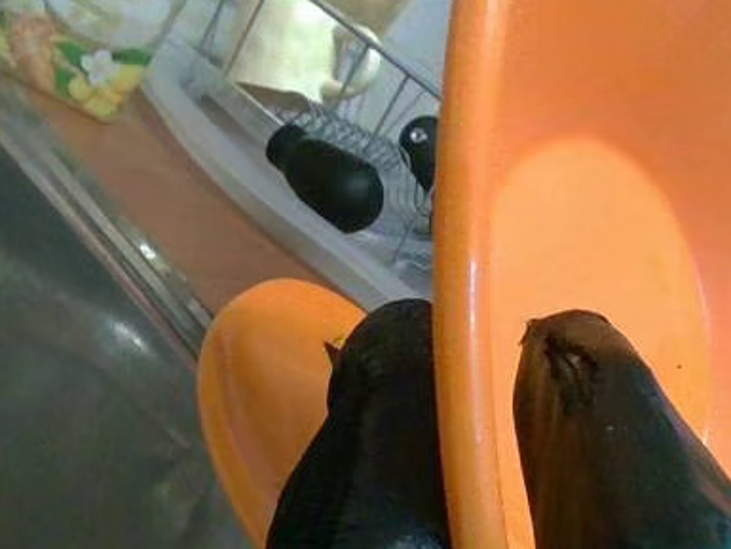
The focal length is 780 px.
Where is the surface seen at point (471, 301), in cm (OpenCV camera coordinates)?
(0.9, 0.2, 6.2)

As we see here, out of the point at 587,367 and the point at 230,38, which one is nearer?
the point at 587,367

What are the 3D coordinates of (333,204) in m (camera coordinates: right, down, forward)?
(-0.018, -0.041, 0.449)

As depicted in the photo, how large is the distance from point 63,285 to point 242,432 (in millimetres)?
127

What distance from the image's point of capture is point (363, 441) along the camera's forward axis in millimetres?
65

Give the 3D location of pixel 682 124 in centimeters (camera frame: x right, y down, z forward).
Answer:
(6.7, -3.2, 15.8)

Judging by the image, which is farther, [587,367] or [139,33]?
[139,33]

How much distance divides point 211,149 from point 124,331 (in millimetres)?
200

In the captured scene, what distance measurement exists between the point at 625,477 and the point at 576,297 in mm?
82

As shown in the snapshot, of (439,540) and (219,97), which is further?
(219,97)

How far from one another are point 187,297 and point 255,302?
0.118ft

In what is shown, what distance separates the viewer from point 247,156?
0.490m

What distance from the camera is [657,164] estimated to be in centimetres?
16.1

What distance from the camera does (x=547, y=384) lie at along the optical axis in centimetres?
7.8

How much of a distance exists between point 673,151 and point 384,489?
0.418ft

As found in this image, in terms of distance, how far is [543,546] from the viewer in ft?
0.231

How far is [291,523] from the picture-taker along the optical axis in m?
0.061

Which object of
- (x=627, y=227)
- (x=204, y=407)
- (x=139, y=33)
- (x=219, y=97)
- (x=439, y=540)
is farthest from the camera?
(x=219, y=97)

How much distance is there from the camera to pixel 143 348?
0.292m

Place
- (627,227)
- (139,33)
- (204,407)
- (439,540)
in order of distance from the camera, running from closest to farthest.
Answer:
1. (439,540)
2. (627,227)
3. (204,407)
4. (139,33)

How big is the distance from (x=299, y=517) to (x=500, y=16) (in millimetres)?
44

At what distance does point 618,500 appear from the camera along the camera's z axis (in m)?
0.059

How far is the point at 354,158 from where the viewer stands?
460mm
